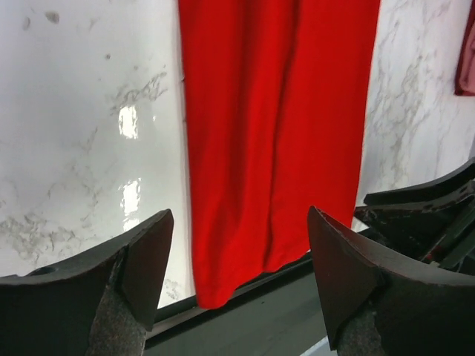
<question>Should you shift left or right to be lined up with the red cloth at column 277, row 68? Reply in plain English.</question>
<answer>Horizontally, the red cloth at column 277, row 68 is offset from the gripper to the right.</answer>
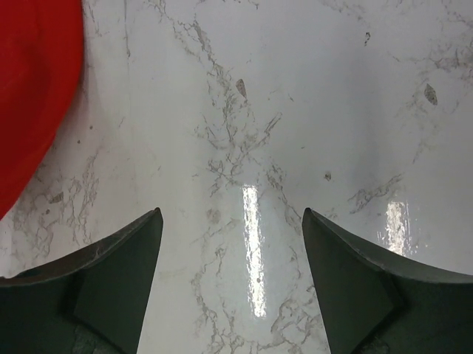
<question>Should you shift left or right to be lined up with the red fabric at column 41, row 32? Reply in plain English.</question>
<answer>Horizontally, the red fabric at column 41, row 32 is offset from the gripper to the left.</answer>
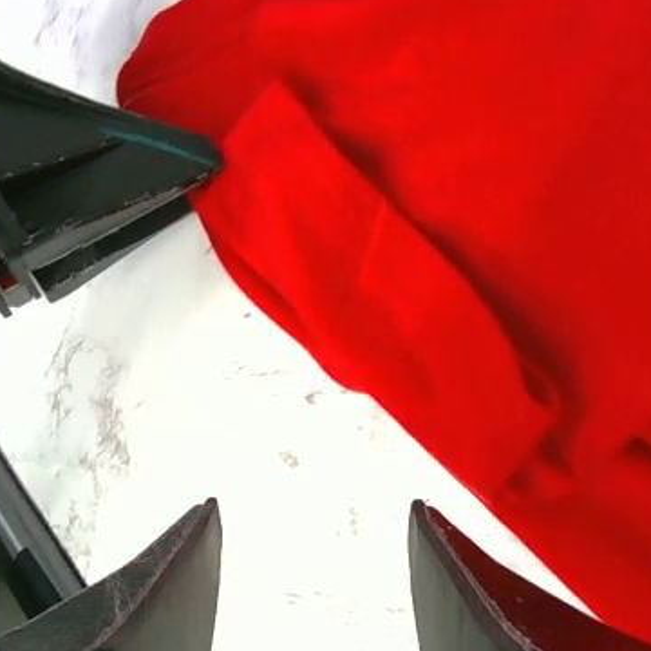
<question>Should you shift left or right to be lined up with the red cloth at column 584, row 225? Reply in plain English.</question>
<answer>Horizontally, the red cloth at column 584, row 225 is offset from the gripper to the right.</answer>
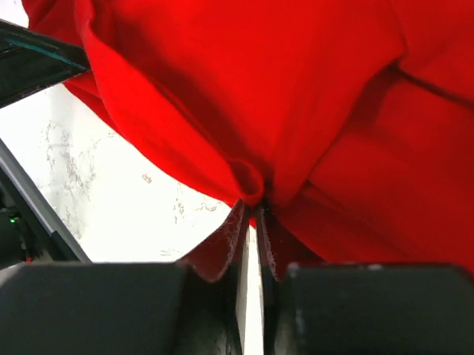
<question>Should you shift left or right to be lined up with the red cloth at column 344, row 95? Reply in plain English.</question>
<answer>Horizontally, the red cloth at column 344, row 95 is offset from the gripper to the right.</answer>
